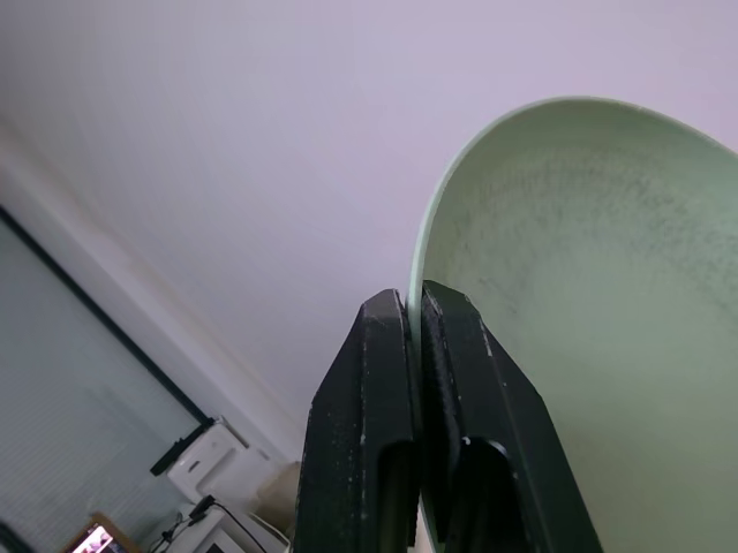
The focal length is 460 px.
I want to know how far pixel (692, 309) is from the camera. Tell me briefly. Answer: The camera is separated from pixel (692, 309) by 15.9 cm.
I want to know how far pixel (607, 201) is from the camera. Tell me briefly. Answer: The camera is separated from pixel (607, 201) by 15.7 cm.
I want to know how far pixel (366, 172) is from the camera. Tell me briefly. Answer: The camera is separated from pixel (366, 172) by 79.8 cm.
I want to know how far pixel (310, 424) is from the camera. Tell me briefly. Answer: The camera is separated from pixel (310, 424) by 6.3 cm.
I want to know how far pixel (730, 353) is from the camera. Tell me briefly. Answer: The camera is separated from pixel (730, 353) by 15.5 cm.
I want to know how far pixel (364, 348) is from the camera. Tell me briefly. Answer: The camera is separated from pixel (364, 348) by 7.2 cm.
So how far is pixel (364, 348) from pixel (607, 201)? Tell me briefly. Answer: Going straight from pixel (364, 348) to pixel (607, 201) covers 12.5 cm.
